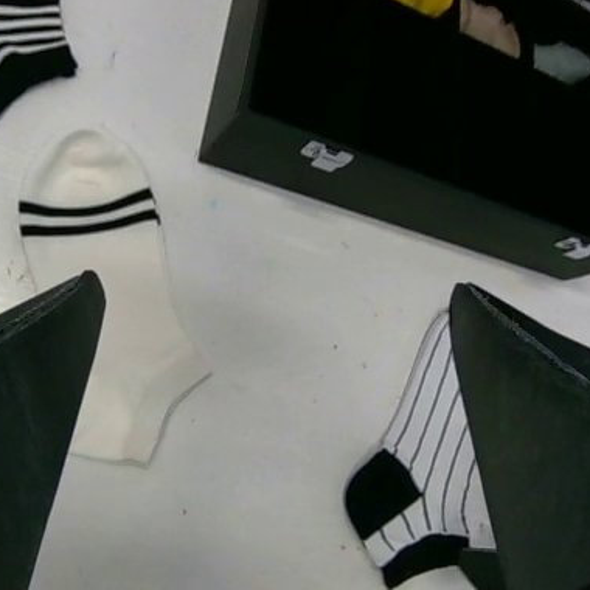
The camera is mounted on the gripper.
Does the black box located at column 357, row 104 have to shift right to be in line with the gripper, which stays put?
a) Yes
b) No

b

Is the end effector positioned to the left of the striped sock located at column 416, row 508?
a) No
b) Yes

b

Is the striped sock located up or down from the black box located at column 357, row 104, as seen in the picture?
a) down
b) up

a

